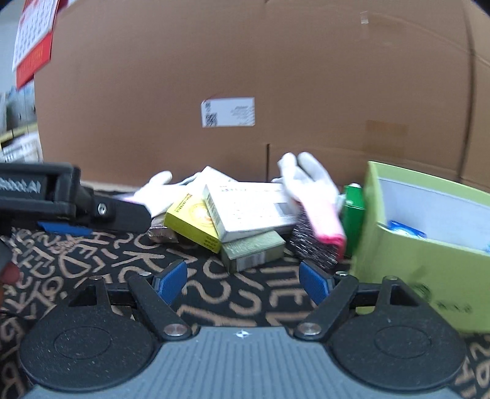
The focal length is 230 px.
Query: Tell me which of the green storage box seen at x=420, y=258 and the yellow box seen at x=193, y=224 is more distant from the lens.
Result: the yellow box
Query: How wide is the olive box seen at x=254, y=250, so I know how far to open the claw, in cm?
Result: 3.0 centimeters
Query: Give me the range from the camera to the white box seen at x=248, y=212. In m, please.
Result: 0.245 meters
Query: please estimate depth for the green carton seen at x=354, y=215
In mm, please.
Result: 217 millimeters
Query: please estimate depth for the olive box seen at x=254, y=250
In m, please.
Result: 0.220 meters
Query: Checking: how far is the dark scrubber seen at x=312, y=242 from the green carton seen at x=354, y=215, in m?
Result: 0.053 meters
